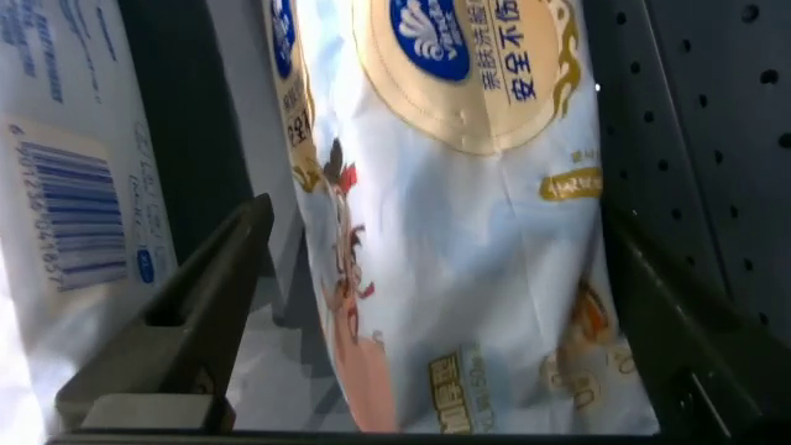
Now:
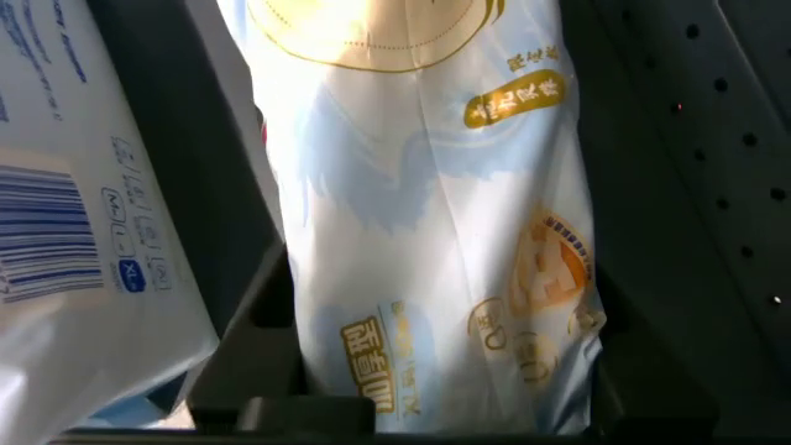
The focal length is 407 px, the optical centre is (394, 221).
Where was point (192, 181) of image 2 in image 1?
[183, 166]
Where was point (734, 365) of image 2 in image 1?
hidden
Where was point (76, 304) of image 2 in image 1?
[111, 296]
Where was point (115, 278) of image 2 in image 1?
[135, 269]
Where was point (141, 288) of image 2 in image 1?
[151, 279]
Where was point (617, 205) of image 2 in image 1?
hidden
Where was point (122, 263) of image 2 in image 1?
[140, 254]
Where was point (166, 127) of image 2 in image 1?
[163, 107]
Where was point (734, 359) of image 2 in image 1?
hidden
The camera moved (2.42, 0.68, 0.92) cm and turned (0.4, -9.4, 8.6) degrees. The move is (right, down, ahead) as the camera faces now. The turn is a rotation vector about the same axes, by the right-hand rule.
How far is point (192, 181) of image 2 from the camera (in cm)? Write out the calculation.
Match in image 1: (183, 166)
Lens distortion: small
With the camera's turn undone = (183, 166) rotated by (-0.4, 9.4, -8.6) degrees = (257, 198)
Shift in x = 257 - 192 = 65 px
Pixels from centre = 257 - 394 = -137 px
Depth = (focal length * move right - pixels from centre * move ahead) / shift = (407 * 2.42 - (-137) * 0.92) / 65 = (984.94 - (-126.04)) / 65 = 1110.98 / 65 = 17.1 cm
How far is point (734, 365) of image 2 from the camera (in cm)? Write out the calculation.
Match in image 1: hidden, so can't triangulate
Depth ≈ 19.1 cm
